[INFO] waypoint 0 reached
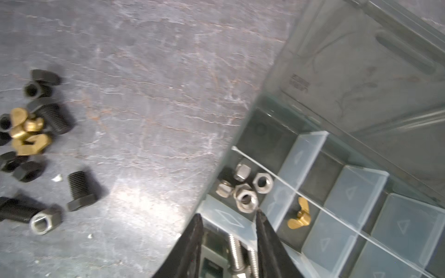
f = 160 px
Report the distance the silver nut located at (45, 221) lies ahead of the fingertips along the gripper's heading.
around 6.3 cm

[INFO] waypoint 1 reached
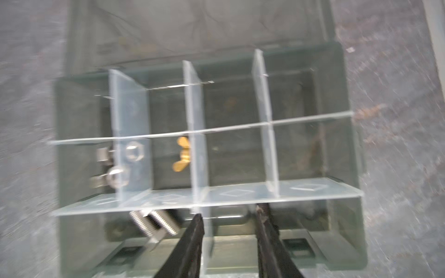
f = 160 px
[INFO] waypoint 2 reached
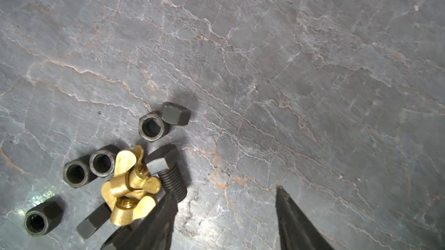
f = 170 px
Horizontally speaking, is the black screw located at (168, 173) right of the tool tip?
nope

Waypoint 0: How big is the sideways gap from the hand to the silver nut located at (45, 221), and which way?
22.5 cm left

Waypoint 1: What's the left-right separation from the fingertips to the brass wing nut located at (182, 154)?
5.7 cm left

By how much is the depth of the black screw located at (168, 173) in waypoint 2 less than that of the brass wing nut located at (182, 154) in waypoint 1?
6.3 cm

